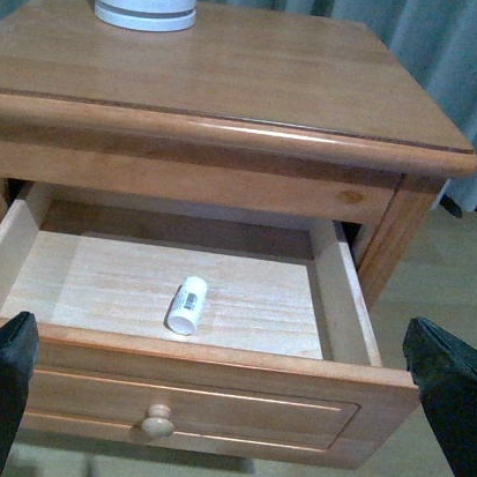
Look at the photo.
Should a planner that only sees the left half of the picture be able to grasp the round knob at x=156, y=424? Answer: Yes.
If the photo were rotated a quarter turn clockwise, would the round knob end up nearer the top or bottom? Answer: Top.
